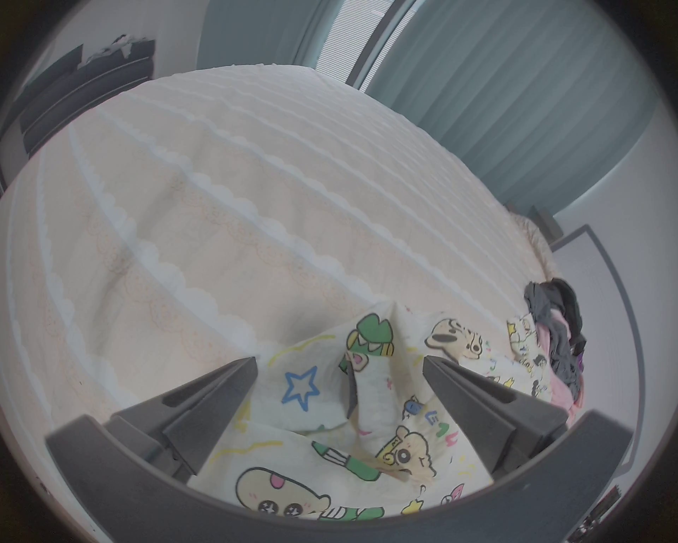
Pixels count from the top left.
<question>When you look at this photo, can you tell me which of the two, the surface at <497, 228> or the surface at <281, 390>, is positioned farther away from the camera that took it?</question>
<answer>surface at <497, 228></answer>
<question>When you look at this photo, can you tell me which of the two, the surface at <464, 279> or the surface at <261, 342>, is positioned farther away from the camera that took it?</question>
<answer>surface at <464, 279></answer>
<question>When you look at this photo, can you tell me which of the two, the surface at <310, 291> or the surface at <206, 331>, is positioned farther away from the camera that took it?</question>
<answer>surface at <310, 291></answer>
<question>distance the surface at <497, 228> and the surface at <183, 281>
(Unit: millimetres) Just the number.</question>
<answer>718</answer>
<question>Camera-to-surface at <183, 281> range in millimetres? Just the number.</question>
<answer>95</answer>
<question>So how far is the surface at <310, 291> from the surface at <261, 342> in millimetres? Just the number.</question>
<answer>48</answer>
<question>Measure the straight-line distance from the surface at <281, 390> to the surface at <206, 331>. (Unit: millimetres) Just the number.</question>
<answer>55</answer>
